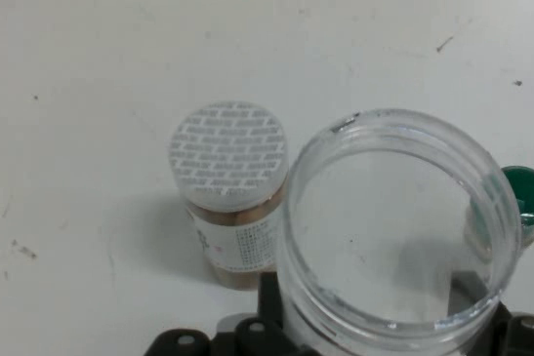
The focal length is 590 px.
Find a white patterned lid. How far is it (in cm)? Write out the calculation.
Position in the image: (228, 161)
Endpoints: (173, 174), (285, 137)
Size in the image = √((285 - 173)² + (174 - 137)²) = 118 px
True size ≈ 6.2 cm
Depth = focal length × true size / size in the image = 590 × 6.2 / 118 = 31.0 cm
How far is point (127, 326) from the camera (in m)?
0.390
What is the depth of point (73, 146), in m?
0.466
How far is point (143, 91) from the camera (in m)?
0.491
